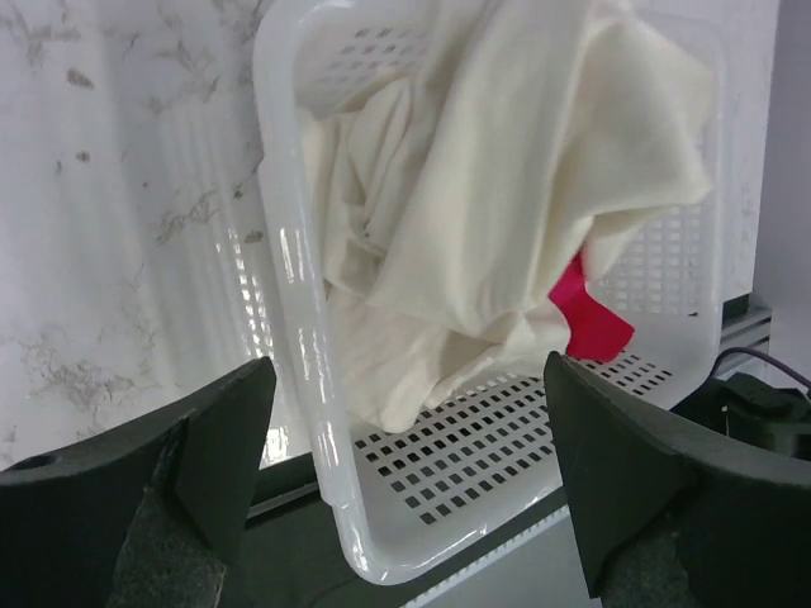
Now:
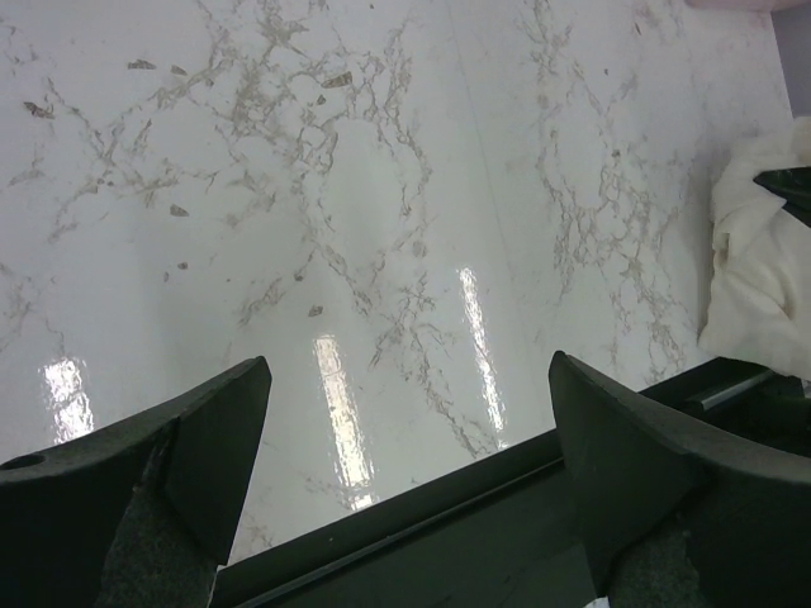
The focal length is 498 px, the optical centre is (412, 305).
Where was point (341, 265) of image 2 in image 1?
hidden
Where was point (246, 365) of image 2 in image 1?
on the gripper
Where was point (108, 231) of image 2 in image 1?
out of view
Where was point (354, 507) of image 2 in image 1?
[273, 458]
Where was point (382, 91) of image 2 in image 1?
out of view
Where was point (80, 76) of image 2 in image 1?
out of view
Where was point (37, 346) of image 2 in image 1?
out of view
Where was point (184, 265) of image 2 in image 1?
[85, 156]
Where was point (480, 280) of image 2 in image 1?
hidden
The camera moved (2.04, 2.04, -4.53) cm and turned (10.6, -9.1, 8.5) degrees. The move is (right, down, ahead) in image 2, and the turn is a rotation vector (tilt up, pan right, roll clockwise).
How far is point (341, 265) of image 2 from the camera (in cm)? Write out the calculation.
Same point in image 1: hidden, so can't triangulate
Depth ≈ 34.6 cm
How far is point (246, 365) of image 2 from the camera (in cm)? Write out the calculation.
Same point in image 1: it moves with the camera, so can't triangulate
Depth ≈ 13.3 cm
